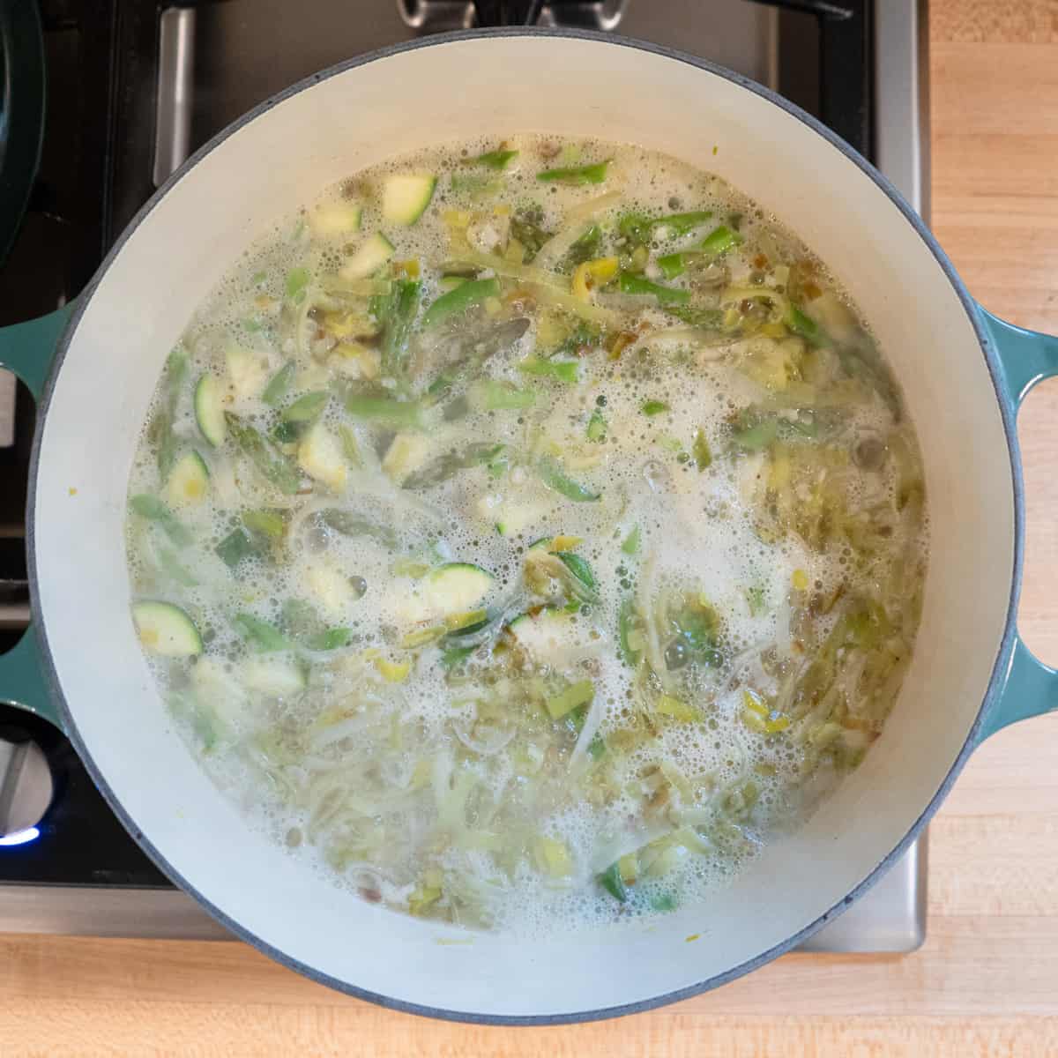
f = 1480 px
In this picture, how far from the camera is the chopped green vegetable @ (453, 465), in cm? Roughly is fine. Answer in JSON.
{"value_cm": 44}
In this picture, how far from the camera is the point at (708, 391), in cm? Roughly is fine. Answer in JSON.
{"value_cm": 44}
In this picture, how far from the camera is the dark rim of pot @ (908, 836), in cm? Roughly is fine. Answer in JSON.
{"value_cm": 38}
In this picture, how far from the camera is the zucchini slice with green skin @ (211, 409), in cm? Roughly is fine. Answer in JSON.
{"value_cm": 44}
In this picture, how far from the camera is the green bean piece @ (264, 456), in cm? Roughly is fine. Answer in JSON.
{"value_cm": 44}
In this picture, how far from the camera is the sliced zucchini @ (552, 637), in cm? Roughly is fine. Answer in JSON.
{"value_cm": 44}
